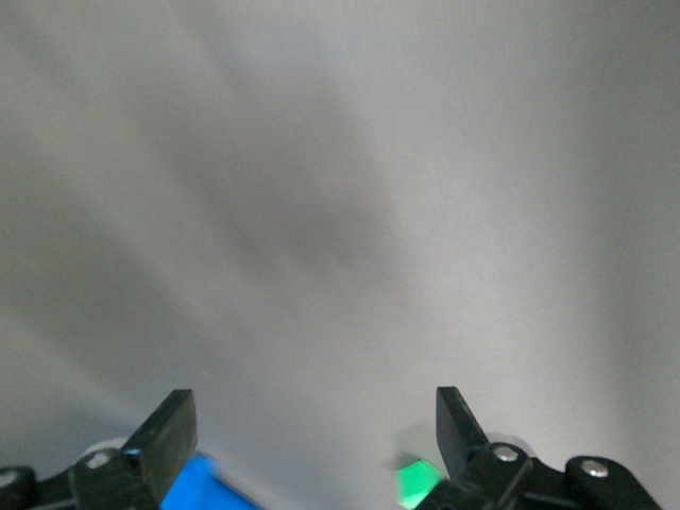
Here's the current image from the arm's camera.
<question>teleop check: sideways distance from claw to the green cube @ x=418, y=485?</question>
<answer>3.5 inches to the right or so.</answer>
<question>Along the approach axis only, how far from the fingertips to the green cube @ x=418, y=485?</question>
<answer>10.1 inches ahead.</answer>
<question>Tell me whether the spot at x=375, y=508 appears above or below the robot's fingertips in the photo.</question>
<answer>In the photo, the spot at x=375, y=508 is below the robot's fingertips.</answer>
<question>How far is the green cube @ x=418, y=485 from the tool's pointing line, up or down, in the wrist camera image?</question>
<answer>Move 8.0 inches down.</answer>
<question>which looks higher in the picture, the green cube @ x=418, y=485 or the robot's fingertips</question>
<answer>The robot's fingertips are higher in the picture.</answer>
